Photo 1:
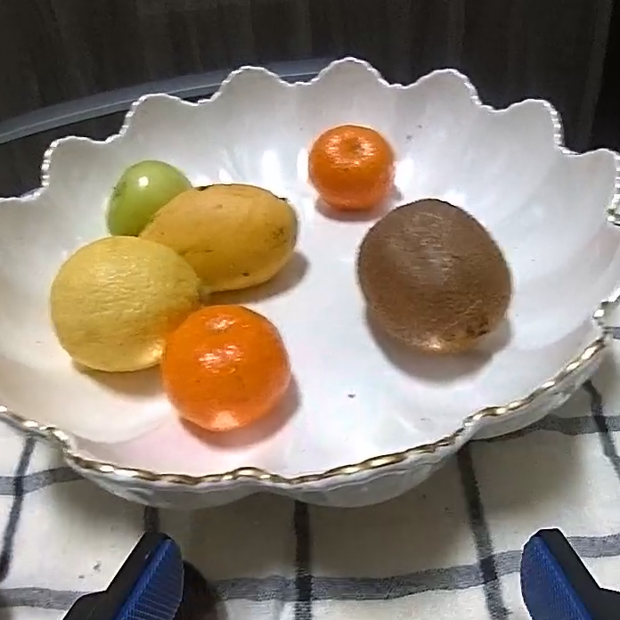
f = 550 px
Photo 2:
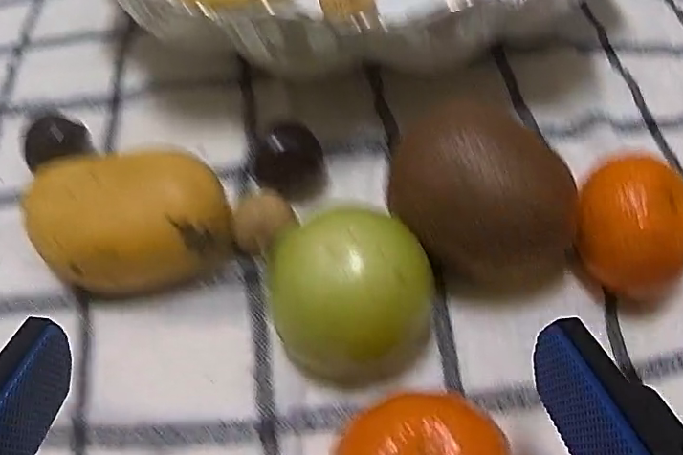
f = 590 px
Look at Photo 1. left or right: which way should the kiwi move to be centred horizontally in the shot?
Left

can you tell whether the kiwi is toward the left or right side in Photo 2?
Right

